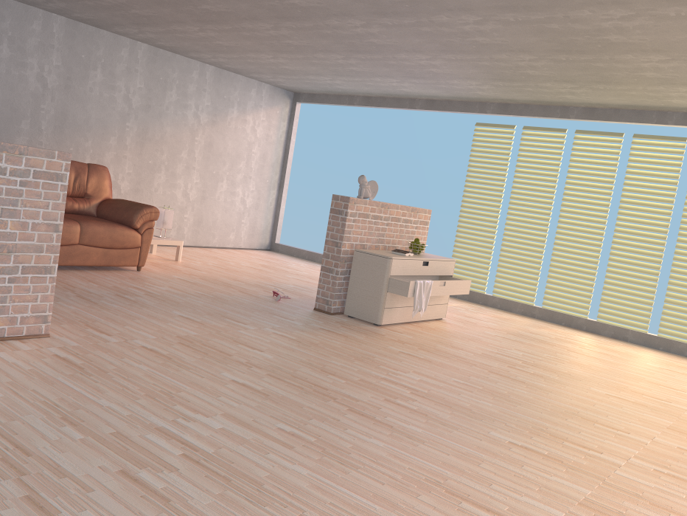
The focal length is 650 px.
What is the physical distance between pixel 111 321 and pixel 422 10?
307 centimetres

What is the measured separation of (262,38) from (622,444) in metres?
5.00

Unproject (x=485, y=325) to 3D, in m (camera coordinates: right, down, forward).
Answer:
(1.43, 0.68, 6.55)

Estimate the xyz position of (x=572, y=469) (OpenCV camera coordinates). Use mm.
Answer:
(1061, 977, 3021)

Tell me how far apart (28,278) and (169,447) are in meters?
1.62

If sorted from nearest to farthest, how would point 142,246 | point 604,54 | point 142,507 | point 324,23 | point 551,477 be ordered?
point 142,507
point 551,477
point 604,54
point 324,23
point 142,246

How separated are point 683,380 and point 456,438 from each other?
127 inches

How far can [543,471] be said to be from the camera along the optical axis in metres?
2.94

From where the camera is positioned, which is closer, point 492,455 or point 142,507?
point 142,507

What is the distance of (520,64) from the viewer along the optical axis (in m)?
5.82

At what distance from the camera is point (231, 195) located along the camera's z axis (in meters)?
9.47

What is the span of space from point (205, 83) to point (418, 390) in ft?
20.4

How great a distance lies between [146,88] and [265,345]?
4.95 m

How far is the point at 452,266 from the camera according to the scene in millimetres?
6431

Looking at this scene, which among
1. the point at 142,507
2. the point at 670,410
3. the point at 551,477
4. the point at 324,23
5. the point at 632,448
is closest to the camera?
the point at 142,507

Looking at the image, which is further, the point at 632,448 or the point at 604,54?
the point at 604,54

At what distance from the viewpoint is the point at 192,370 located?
3596 mm

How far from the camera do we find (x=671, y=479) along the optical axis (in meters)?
3.09

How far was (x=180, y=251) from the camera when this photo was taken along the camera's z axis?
7.55m

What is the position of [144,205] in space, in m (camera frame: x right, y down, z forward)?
(-1.95, -0.51, 6.42)

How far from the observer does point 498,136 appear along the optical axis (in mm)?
7992

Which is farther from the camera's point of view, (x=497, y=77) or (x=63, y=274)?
(x=497, y=77)

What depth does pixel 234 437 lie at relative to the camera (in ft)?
9.10
